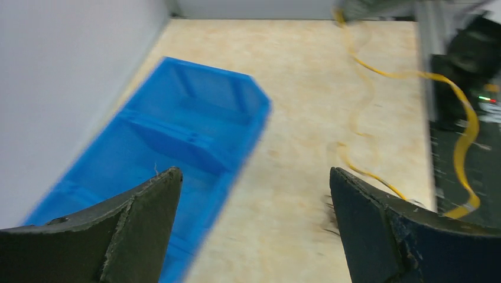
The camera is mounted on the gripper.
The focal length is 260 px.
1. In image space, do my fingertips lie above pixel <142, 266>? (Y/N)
Y
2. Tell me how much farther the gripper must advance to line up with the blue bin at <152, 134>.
22.1 cm
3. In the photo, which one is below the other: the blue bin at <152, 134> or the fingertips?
the fingertips
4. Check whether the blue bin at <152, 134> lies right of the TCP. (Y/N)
N
